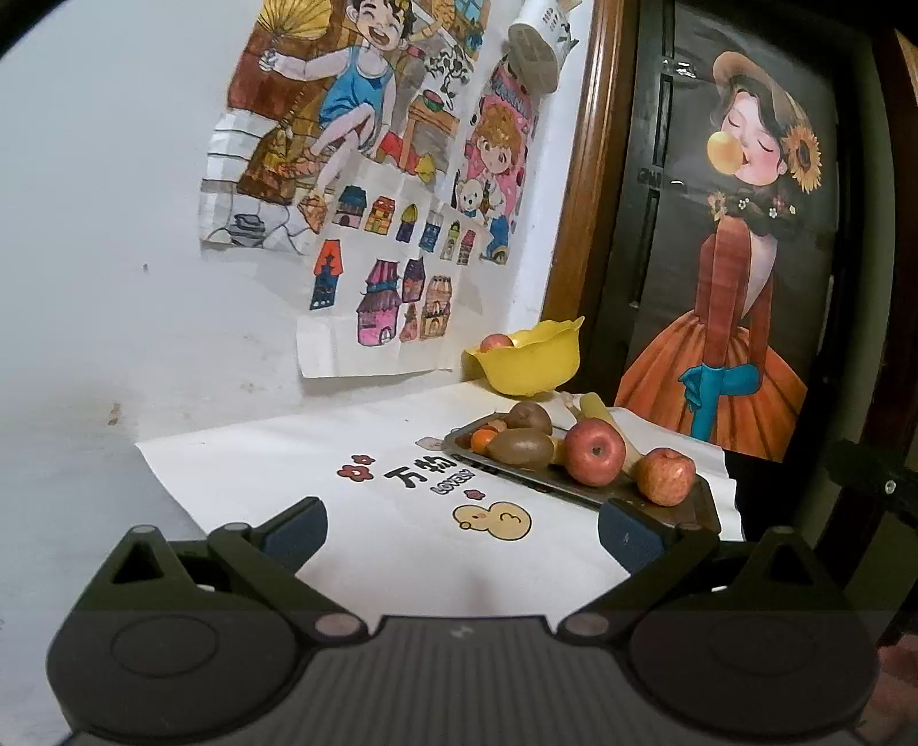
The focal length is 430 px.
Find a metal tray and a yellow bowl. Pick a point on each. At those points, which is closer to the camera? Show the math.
Metal tray: pixel (696, 508), depth ≈ 41.2 cm
Yellow bowl: pixel (543, 358), depth ≈ 68.3 cm
Depths: 41.2 < 68.3
Closer to the camera: metal tray
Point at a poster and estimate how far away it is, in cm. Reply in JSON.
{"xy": [731, 314], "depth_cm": 96.6}
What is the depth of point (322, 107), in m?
0.34
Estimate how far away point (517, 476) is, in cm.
41.7
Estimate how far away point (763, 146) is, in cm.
83.0
